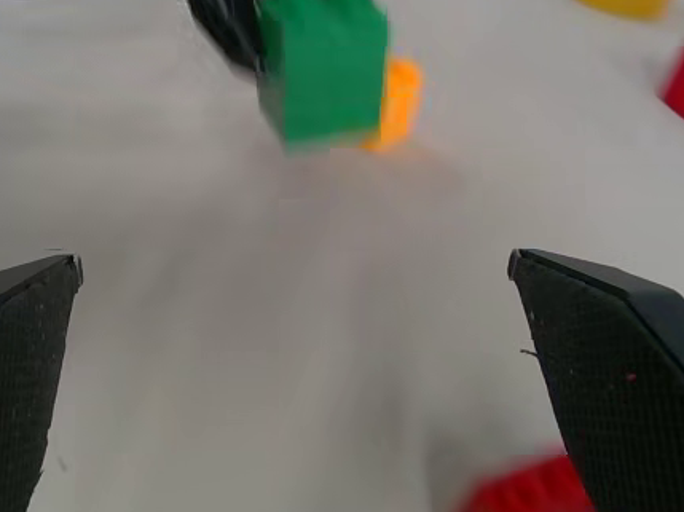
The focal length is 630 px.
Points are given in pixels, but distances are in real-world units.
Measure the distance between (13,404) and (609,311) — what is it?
0.073m

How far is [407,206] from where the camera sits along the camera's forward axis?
0.307 meters

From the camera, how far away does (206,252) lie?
25.8cm

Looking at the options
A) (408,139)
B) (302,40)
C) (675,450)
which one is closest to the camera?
(675,450)

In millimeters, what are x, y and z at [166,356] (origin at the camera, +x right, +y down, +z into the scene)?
(-61, 35, 216)

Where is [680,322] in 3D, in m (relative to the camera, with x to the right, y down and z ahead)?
(0.038, 0.007, 0.076)

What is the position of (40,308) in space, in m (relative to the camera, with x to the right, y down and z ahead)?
(-0.041, 0.007, 0.082)

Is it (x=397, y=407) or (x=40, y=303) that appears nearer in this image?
(x=40, y=303)

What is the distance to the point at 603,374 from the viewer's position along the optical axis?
0.271ft

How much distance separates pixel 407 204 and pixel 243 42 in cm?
12.9

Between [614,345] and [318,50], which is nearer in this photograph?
[614,345]

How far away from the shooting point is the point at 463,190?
32.5cm

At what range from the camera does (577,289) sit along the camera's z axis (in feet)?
0.290

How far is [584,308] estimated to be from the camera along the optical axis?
87 millimetres

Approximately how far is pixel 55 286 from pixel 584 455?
7.6cm

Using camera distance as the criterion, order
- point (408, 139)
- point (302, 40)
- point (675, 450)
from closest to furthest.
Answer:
1. point (675, 450)
2. point (302, 40)
3. point (408, 139)

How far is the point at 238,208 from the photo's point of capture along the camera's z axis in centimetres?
28.2

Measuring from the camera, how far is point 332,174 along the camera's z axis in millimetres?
315

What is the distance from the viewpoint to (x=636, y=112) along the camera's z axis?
43.3 cm

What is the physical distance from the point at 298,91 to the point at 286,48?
0.051ft

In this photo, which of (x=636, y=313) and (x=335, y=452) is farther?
(x=335, y=452)

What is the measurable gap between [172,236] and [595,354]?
0.676ft

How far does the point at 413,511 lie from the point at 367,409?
3.6 centimetres
